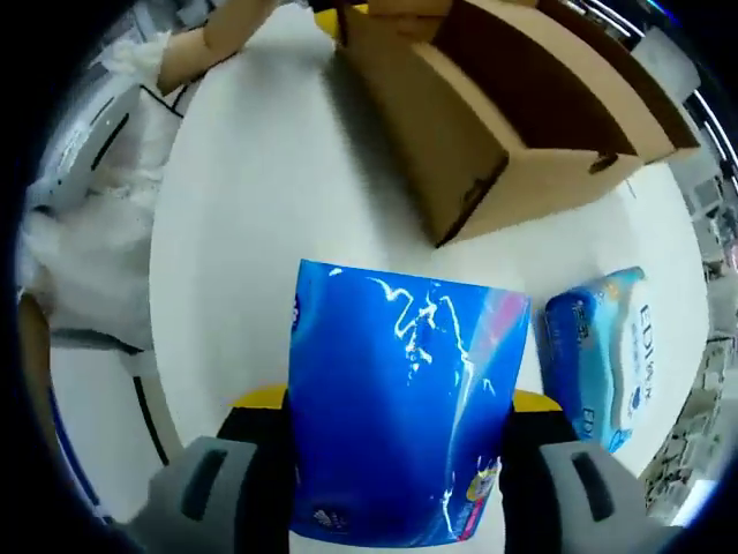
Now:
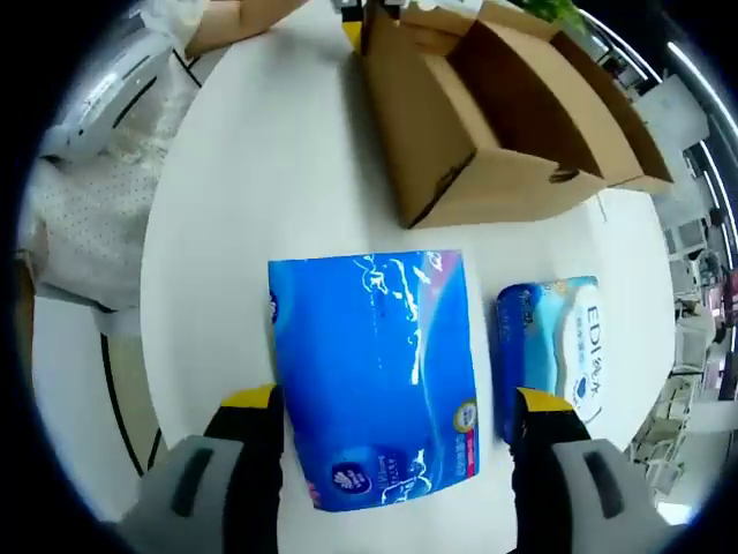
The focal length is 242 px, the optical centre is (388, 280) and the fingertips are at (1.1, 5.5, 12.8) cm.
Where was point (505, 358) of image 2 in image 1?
[558, 375]
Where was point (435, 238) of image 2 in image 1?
[467, 251]
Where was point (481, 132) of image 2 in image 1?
[501, 129]
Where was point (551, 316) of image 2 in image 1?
[607, 328]
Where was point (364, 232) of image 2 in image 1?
[382, 244]
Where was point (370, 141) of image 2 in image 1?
[373, 137]
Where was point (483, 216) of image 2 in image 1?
[521, 219]
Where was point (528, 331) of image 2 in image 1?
[583, 347]
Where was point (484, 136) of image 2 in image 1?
[506, 134]
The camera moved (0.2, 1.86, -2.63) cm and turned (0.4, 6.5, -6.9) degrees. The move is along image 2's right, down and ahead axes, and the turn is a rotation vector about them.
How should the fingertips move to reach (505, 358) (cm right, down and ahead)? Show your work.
Same point in image 1: (558, 375)
Lens distortion: too large to triangulate
Estimated depth ≈ 15.8 cm
Right of the camera ≈ 8.6 cm
Down from the camera ≈ 5.8 cm
From the fingertips = (right, down, depth) − fingertips = (8.6, 5.8, 15.8) − (1.1, 5.5, 12.8) = (7.5, 0.3, 3.0) cm
Would the fingertips close on that exact spot? no
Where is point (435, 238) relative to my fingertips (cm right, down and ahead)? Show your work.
Same point in image 1: (467, 251)
Lens distortion: small
Corrected for the turn = (467, 251) rotated by (-0.4, -6.5, 6.9) degrees = (440, 261)
Parallax in y = 261 − 238 = 23 px
Pixels from centre = 261 − 280 = -19 px
Depth = (focal length × move down − pixels from centre × move ahead) ÷ parallax = (242 × 1.86 − (-19) × (-2.63)) ÷ 23 = (450.12 − 49.97) ÷ 23 = 400.15 ÷ 23 = 17.4 cm
Right of the camera = (x − centre x) × depth ÷ focal length = (435 − 388) × 17.4 ÷ 242 = 3.4 cm
Down from the camera = (y − centre y) × depth ÷ focal length = (238 − 280) × 17.4 ÷ 242 = -3.0 cm
From the fingertips = (right, down, depth) − fingertips = (3.4, -3.0, 17.4) − (1.1, 5.5, 12.8) = (2.3, -8.5, 4.6) cm
Would the fingertips close on that exact spot? no
